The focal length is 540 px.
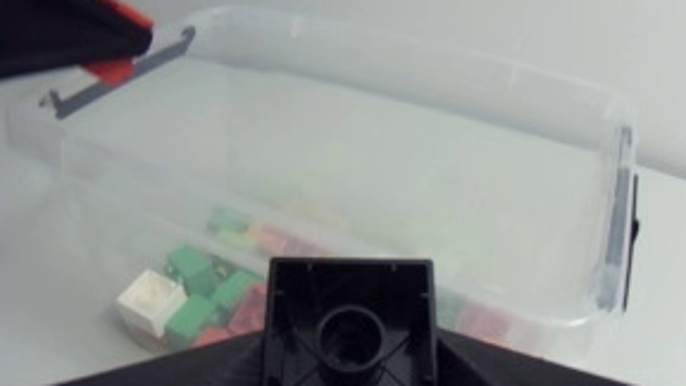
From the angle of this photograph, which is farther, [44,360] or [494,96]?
[44,360]

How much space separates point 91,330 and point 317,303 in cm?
30.2

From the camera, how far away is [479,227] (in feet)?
1.06

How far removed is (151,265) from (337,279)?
0.18 metres

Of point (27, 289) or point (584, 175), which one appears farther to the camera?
point (27, 289)

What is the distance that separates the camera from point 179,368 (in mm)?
71

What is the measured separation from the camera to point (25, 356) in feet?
1.04

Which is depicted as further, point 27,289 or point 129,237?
point 27,289

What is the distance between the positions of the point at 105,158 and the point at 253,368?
0.14 m

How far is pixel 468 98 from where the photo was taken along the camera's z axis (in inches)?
11.76

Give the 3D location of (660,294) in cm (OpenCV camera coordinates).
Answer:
(25.6, 8.2, 37.9)

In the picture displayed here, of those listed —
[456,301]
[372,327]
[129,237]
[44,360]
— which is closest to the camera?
[372,327]

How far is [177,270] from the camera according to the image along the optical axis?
0.25m

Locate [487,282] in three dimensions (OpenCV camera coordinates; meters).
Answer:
(0.093, 0.058, 0.337)

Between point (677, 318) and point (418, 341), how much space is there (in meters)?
0.36

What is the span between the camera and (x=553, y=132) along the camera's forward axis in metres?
0.28

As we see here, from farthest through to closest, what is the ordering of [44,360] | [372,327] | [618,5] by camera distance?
[618,5] > [44,360] > [372,327]

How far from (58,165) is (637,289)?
0.41 metres

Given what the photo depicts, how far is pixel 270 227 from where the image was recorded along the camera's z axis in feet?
0.54

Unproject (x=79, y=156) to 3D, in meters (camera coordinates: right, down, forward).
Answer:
(-0.107, -0.015, 0.202)

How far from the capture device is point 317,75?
1.119 ft

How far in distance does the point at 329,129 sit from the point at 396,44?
0.244 ft

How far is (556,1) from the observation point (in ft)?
1.67
